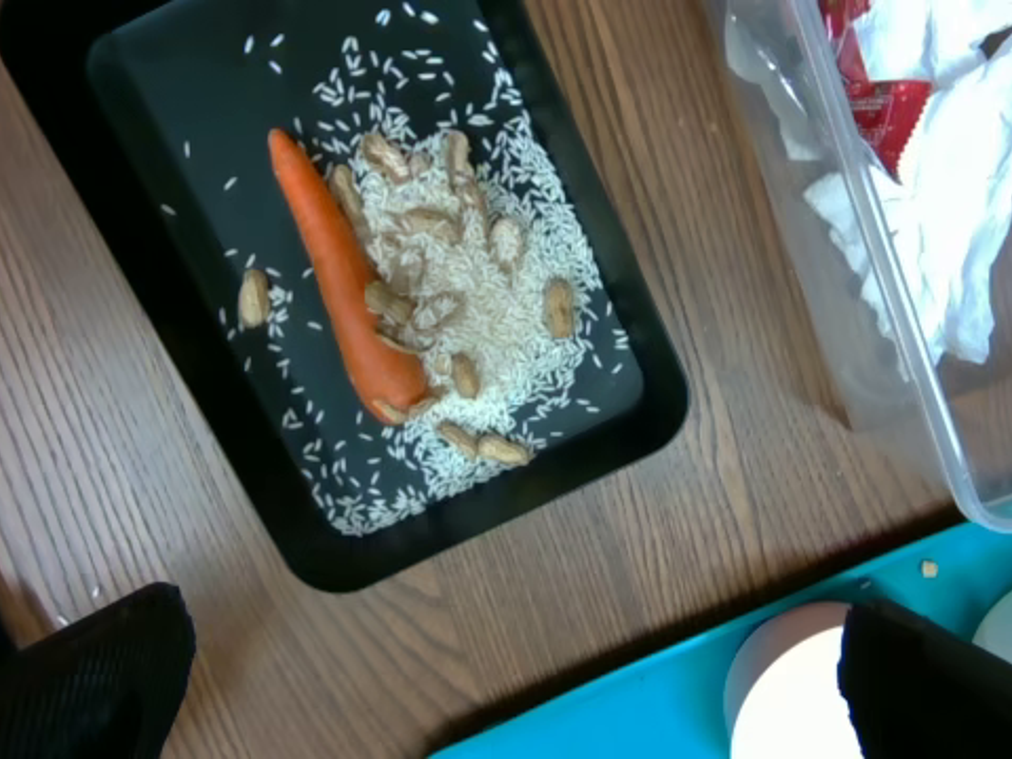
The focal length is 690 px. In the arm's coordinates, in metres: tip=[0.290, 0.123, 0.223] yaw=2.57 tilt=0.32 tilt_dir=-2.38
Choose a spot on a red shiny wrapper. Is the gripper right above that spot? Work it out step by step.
Red shiny wrapper: pixel (876, 108)
Where the gripper would land: (480, 384)
Error right in the image: about 0.153 m
Error up in the image: about 0.116 m
Image right, in the arm's axes = (cos(yaw), sin(yaw)) = (cos(2.57), sin(2.57)) = (-0.841, 0.541)
Image up, in the arm's axes = (-sin(yaw), cos(yaw)) = (-0.541, -0.841)
Move = error right * image right + error up * image up = 0.153 * (-0.841, 0.541) + 0.116 * (-0.541, -0.841) = (-0.191, -0.015) m
Target = tip + move = (0.290, 0.123) + (-0.191, -0.015) = (0.099, 0.108) m
Length of the move = sqrt((-0.191)^2 + (-0.015)^2) = 0.192 m
Lined up (within 0.02 m)? 0.192 >= 0.02, so no
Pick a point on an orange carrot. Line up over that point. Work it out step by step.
Orange carrot: pixel (338, 266)
Where the gripper would land: (480, 384)
Error right in the image: about -0.062 m
Error up in the image: about 0.053 m
Image right, in the arm's axes = (cos(yaw), sin(yaw)) = (cos(2.57), sin(2.57)) = (-0.841, 0.541)
Image up, in the arm's axes = (-sin(yaw), cos(yaw)) = (-0.541, -0.841)
Move = error right * image right + error up * image up = -0.062 * (-0.841, 0.541) + 0.053 * (-0.541, -0.841) = (0.023, -0.078) m
Target = tip + move = (0.290, 0.123) + (0.023, -0.078) = (0.313, 0.045) m
Length of the move = sqrt(0.023^2 + (-0.078)^2) = 0.081 m
Lined up already (within 0.02 m)? 0.081 >= 0.02, so no
